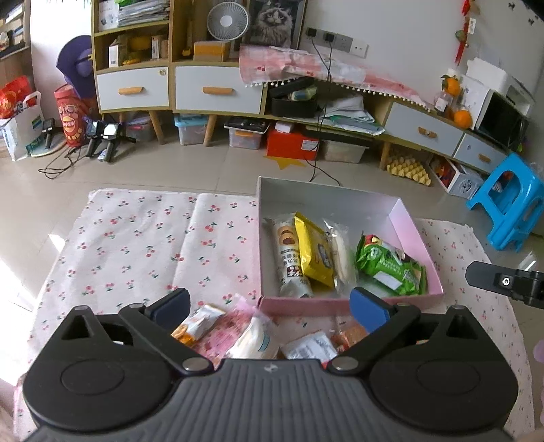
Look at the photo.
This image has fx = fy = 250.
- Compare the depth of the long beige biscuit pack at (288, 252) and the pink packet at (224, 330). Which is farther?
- the long beige biscuit pack
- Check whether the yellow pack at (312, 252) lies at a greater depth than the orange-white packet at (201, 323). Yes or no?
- yes
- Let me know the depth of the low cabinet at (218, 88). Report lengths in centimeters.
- around 86.3 centimeters
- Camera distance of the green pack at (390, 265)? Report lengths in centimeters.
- around 29.3 centimeters
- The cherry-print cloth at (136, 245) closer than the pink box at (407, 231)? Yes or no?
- yes
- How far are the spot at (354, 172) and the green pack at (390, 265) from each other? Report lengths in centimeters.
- around 91.0 centimeters
